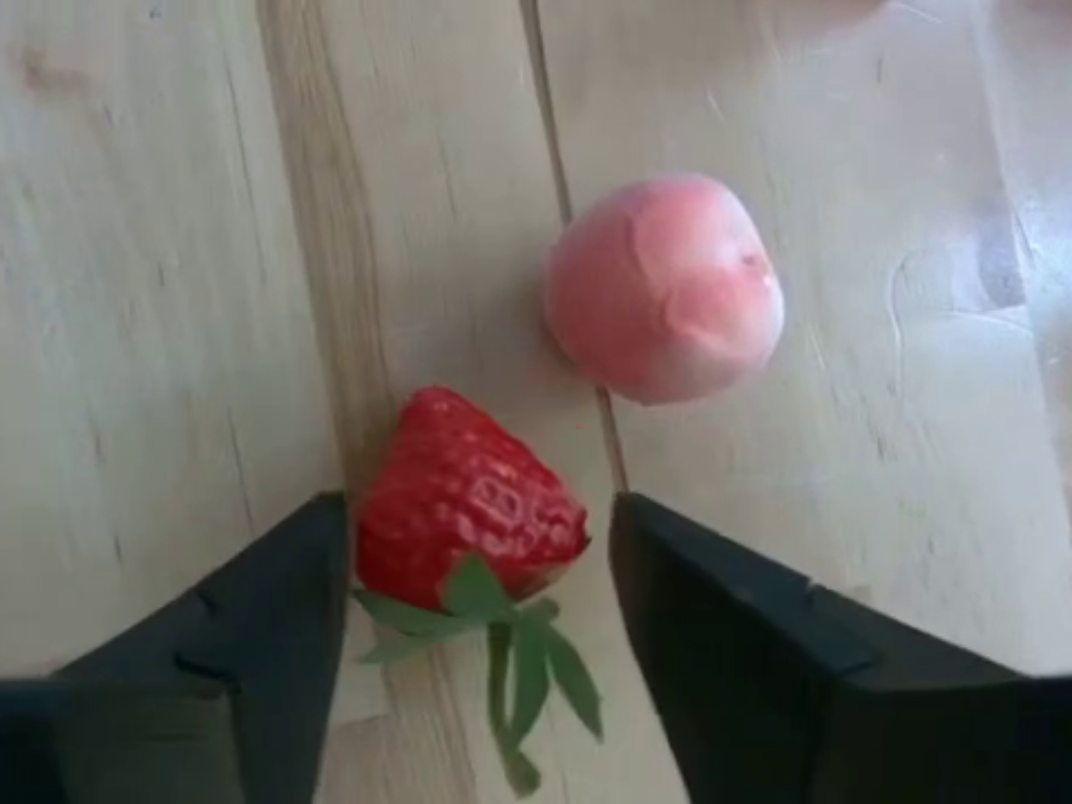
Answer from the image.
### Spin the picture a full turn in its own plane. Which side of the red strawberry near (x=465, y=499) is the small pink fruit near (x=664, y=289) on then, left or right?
Right

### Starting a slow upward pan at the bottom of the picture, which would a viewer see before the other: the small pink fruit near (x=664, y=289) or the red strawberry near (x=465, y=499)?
The red strawberry

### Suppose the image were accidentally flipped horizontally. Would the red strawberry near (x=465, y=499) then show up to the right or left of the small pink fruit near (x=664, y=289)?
Right

